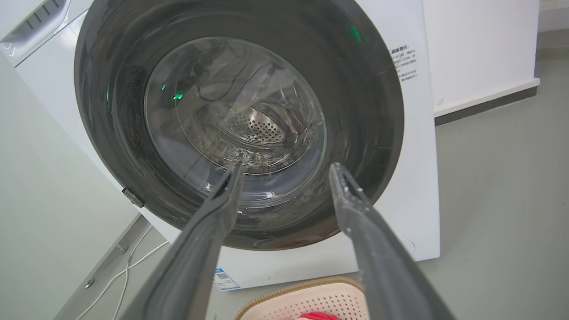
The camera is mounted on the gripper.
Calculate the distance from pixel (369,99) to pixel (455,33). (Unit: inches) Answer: 27.0 inches
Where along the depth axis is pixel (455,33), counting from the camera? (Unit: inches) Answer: 26.9 inches
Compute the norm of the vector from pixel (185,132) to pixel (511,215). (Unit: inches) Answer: 31.2 inches
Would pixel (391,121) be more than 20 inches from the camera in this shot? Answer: No
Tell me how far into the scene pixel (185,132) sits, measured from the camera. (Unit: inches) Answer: 16.2 inches
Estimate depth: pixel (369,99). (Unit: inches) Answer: 11.0 inches
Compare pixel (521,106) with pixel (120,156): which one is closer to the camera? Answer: Pixel (120,156)
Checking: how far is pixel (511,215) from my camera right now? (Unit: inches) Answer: 20.7 inches
